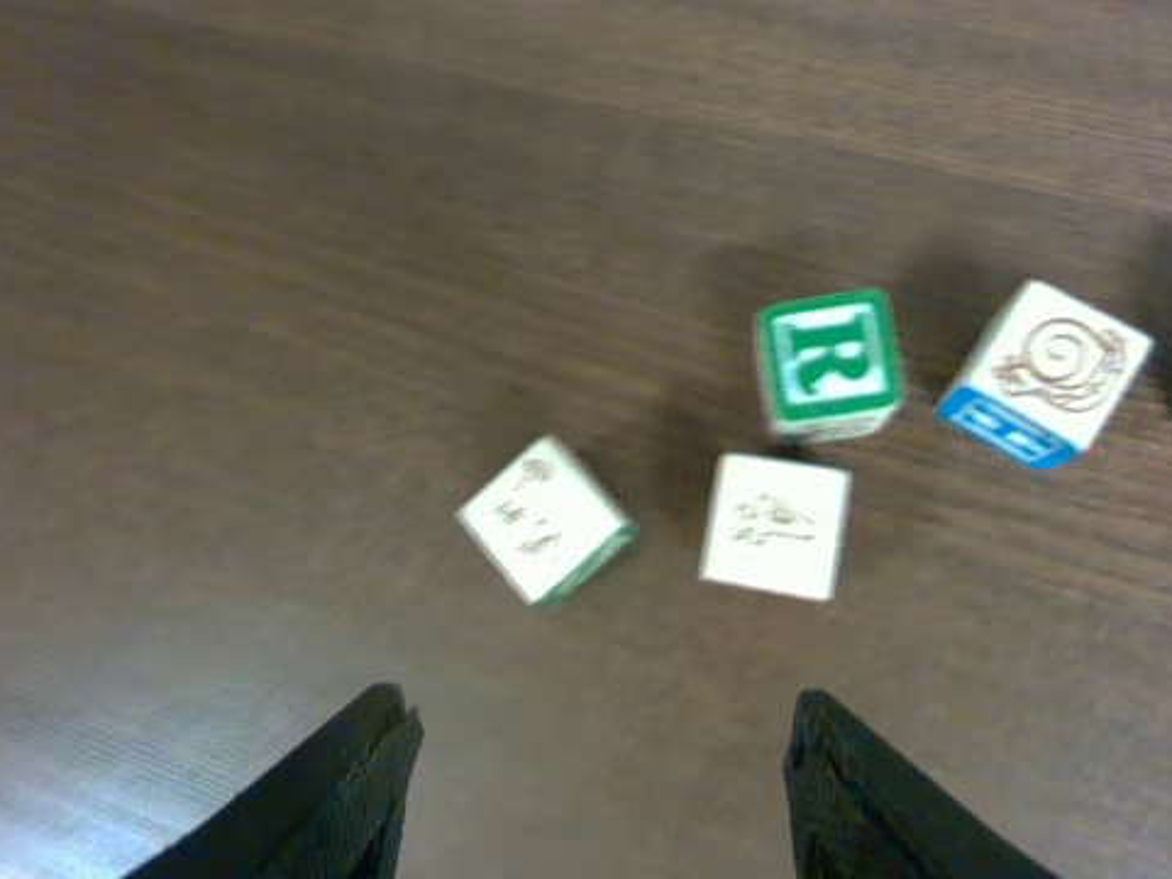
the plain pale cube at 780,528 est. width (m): 0.031
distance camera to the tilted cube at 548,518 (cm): 19.5
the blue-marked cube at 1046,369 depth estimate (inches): 7.1
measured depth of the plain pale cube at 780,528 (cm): 18.5
